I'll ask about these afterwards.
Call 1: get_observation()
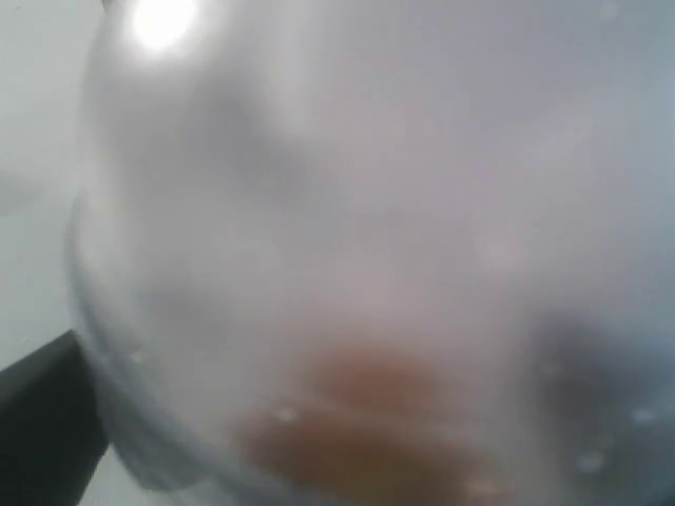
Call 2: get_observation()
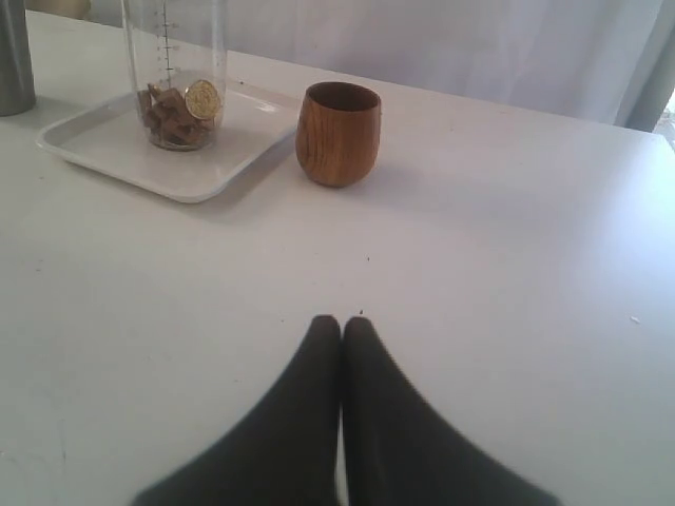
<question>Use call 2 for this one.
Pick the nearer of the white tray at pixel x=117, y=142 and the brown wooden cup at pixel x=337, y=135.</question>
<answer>brown wooden cup</answer>
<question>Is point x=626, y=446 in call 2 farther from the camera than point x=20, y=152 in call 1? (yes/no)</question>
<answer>No.</answer>
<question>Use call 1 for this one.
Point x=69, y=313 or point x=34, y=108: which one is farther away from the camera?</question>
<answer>point x=34, y=108</answer>
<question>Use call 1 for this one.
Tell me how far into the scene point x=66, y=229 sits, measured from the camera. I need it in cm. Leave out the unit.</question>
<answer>30.5</answer>
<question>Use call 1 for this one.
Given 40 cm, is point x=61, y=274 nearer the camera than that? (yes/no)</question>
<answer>Yes.</answer>
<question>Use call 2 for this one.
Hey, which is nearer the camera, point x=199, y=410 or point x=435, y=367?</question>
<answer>point x=199, y=410</answer>
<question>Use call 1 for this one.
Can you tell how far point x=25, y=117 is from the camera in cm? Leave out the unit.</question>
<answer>42.0</answer>
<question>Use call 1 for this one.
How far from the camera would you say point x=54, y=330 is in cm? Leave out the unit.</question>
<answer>24.3</answer>
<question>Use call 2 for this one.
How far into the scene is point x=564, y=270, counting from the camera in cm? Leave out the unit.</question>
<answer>40.9</answer>
